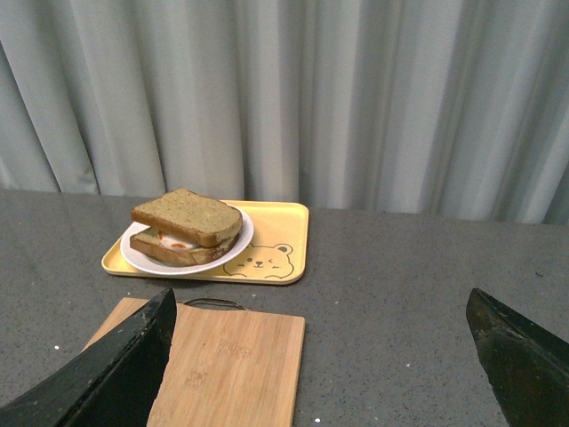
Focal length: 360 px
Input: Operator question: is the top slice near (x=200, y=220) on the right of the gripper?
Output: no
Input: Tell me how much farther the gripper must advance to line up with the top slice near (x=200, y=220). Give it in cm. No need to be exact. Write numbers in words.
Output: thirty-seven centimetres
